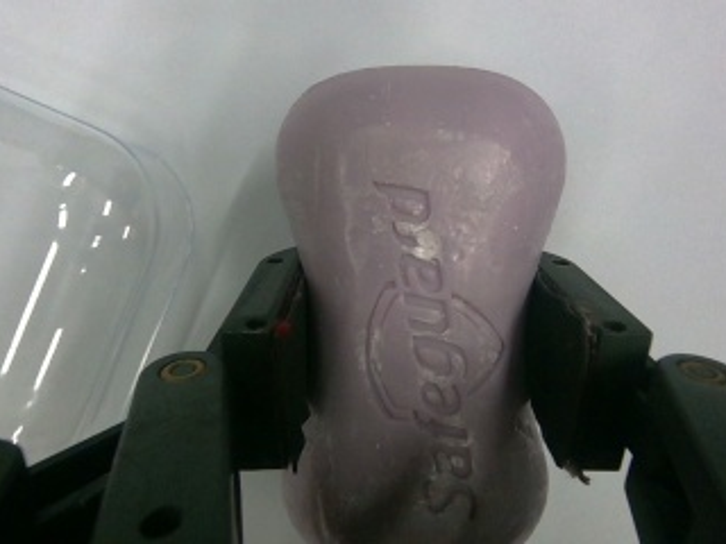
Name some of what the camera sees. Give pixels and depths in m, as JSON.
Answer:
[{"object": "soap bar", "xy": [418, 329], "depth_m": 0.079}]

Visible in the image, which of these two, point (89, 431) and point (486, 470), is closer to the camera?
point (486, 470)

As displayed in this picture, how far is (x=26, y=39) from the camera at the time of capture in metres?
0.12

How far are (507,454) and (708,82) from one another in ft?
0.36

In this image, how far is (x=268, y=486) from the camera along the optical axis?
0.399ft

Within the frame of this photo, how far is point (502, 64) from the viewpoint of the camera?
0.412 ft

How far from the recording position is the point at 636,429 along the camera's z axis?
72mm

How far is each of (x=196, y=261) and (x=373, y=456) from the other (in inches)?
2.84

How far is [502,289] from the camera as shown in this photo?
3.19 inches

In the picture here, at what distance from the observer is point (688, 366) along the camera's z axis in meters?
0.07

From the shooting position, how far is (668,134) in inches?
4.96

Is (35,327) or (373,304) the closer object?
(373,304)

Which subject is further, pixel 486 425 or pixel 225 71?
pixel 225 71

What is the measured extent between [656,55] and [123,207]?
0.470ft

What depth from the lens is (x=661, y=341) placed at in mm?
128

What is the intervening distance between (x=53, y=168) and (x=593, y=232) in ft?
0.46

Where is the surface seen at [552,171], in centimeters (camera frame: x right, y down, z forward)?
(3.1, -1.7, 8.1)

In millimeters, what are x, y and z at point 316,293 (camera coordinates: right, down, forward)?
(-8, 4, 86)
